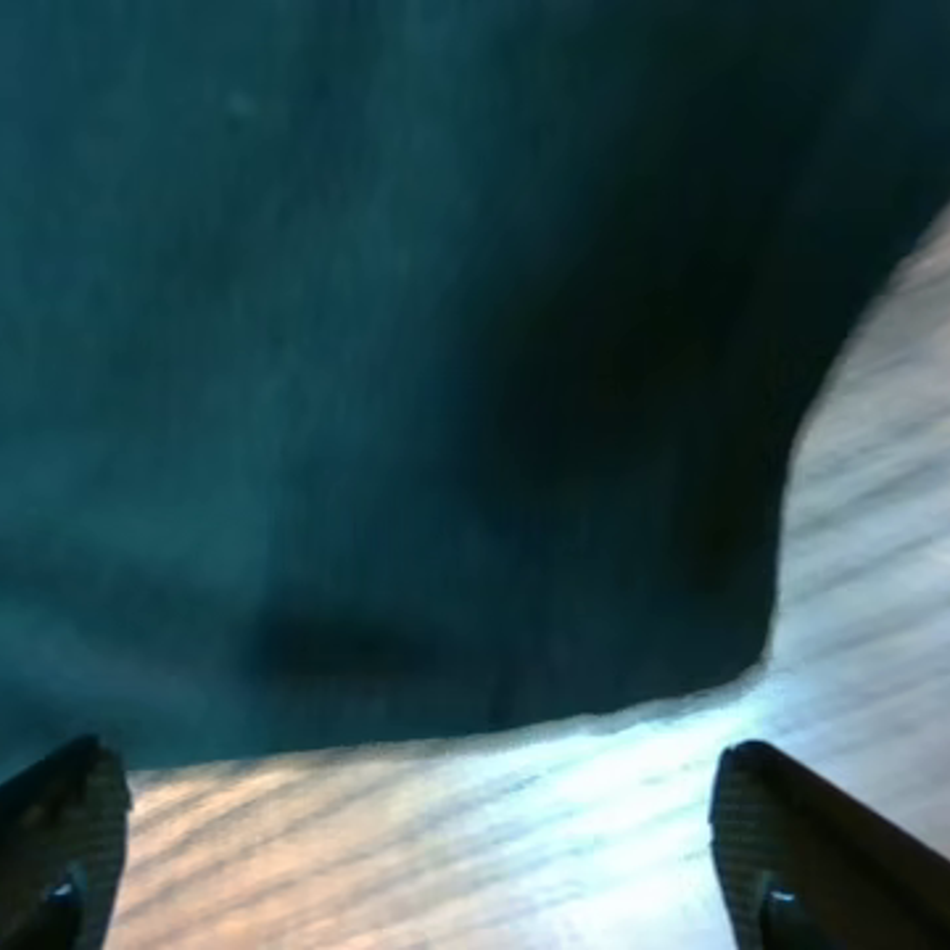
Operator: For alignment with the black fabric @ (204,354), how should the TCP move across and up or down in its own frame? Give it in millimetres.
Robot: Left by 36 mm / up by 29 mm
